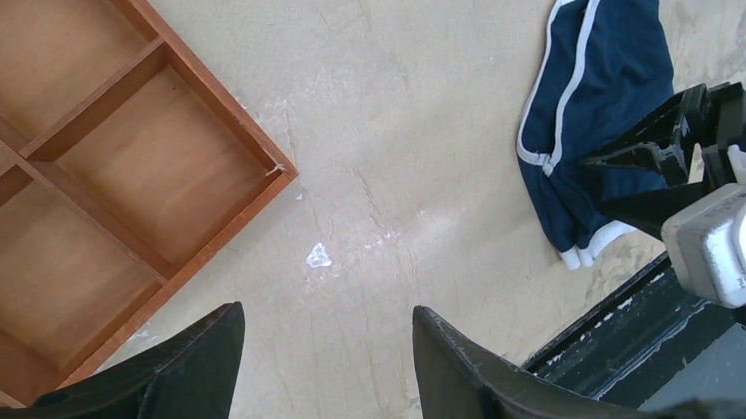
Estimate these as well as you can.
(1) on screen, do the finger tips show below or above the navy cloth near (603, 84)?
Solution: Below
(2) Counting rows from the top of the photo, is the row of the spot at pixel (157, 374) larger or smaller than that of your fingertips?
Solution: Larger
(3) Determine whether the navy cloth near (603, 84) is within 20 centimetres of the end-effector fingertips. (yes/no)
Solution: No
